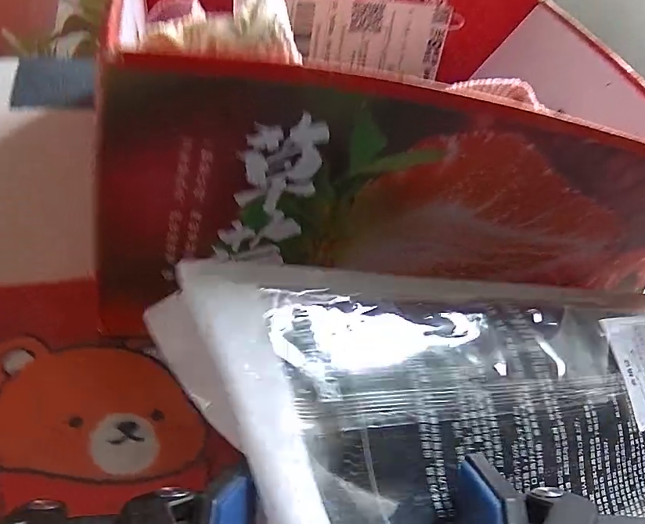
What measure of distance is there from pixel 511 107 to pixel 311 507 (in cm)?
14.9

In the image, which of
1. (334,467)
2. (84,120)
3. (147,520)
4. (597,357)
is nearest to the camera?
(147,520)

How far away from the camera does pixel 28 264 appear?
25.2 cm

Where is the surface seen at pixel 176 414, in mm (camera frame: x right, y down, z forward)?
(-59, 59, 222)

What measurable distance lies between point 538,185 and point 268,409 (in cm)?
14.8

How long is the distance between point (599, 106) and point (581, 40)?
2.42 inches

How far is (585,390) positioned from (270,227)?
13.0 cm

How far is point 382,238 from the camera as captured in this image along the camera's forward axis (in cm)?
23.1

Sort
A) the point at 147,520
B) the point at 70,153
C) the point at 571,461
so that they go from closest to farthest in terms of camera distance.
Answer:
the point at 147,520 < the point at 571,461 < the point at 70,153

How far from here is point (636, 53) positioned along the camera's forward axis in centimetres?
101.3

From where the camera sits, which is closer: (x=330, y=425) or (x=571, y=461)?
(x=330, y=425)

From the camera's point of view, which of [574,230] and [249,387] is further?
[574,230]

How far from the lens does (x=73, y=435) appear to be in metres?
0.202

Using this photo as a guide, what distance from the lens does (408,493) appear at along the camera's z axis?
0.491 feet

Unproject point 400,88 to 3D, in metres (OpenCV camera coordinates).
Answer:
(0.024, -0.056, 0.182)

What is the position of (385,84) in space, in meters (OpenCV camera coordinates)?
(0.019, -0.057, 0.180)

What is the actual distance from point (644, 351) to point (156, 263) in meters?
0.202

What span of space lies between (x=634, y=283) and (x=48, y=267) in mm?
317

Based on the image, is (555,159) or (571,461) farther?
(555,159)

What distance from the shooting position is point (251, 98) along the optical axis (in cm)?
17.3

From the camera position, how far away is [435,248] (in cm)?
24.4

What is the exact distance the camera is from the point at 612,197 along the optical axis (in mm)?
245

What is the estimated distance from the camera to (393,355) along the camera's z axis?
0.174 m
